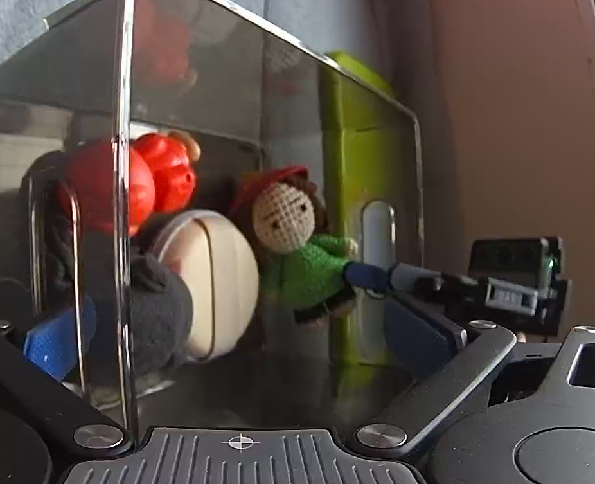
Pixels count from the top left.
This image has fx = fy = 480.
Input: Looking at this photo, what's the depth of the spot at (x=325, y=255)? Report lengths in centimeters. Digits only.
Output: 37.8
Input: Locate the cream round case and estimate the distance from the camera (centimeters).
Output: (x=220, y=271), 30.8cm
